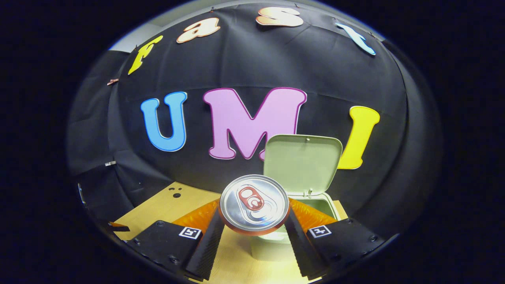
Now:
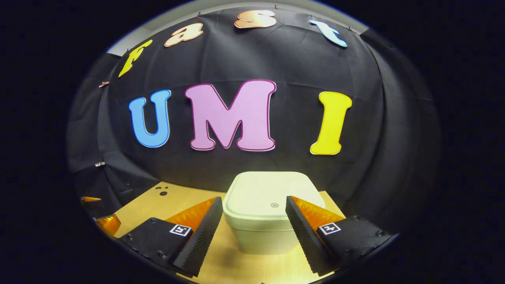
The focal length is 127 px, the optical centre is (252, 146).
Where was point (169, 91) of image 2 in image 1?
[184, 94]
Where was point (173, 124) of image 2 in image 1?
[190, 130]
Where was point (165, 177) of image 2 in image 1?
[181, 179]
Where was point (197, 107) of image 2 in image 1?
[217, 114]
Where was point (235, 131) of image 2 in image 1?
[259, 143]
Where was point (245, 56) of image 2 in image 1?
[272, 59]
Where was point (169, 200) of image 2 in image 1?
[182, 202]
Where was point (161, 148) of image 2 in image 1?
[177, 153]
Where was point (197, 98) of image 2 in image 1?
[217, 104]
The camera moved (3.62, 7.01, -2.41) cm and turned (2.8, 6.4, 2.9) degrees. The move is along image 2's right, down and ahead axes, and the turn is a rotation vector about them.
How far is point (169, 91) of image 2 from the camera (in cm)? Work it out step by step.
Match in image 1: (184, 94)
Lens distortion: too large to triangulate
Depth by eye ≈ 41.2 cm
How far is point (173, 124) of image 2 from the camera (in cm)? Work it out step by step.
Match in image 1: (190, 130)
Lens distortion: too large to triangulate
Depth by eye ≈ 47.6 cm
